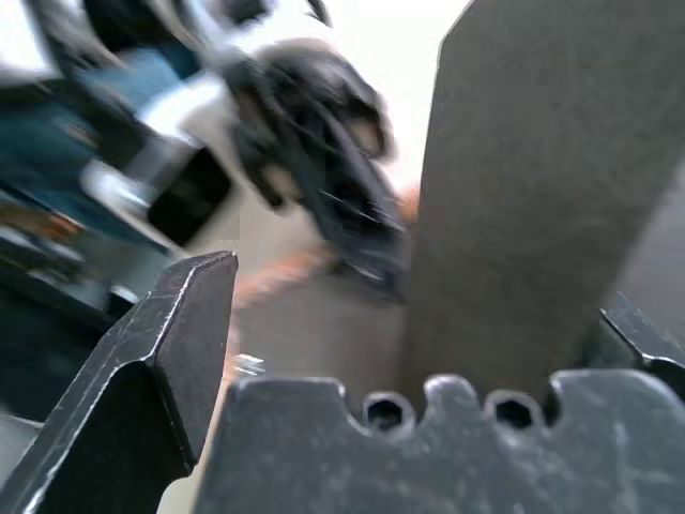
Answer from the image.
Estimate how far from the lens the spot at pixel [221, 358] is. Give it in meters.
0.086
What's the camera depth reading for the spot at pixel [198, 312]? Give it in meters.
0.075
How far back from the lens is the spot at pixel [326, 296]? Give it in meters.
0.195
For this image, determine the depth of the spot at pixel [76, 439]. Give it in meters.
0.053
